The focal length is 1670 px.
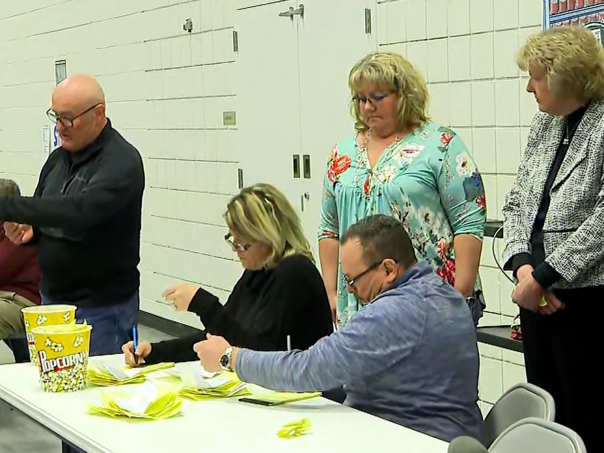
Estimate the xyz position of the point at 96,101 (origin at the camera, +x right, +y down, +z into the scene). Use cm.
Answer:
(-79, -48, 640)

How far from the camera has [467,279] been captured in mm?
5326

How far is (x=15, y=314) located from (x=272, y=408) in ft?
16.3

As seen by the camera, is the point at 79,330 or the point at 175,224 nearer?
the point at 79,330

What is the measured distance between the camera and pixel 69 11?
557 inches

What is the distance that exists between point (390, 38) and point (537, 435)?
5.14m

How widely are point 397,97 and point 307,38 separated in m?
4.17

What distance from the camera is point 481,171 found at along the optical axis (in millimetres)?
7467

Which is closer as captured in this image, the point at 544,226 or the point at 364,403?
the point at 364,403

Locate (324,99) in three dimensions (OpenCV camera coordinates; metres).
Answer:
(0.12, -0.71, 9.27)

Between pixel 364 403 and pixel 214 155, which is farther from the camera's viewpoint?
pixel 214 155

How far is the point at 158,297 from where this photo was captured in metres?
12.7

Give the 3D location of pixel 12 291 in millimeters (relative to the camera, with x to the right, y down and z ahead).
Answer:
(-1587, 356, 9150)

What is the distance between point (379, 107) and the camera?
5.34 m

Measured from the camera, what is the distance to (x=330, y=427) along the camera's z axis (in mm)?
3857

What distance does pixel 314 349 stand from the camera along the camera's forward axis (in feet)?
13.5

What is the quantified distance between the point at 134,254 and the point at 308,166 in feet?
10.7

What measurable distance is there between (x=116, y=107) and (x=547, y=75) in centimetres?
857

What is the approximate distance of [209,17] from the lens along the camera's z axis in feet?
36.7

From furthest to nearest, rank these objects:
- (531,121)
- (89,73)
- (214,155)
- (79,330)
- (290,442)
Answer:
(89,73), (214,155), (531,121), (79,330), (290,442)

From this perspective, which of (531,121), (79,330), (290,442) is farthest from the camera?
(531,121)

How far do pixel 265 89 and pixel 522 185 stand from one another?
5026 mm

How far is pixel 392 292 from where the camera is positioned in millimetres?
4142
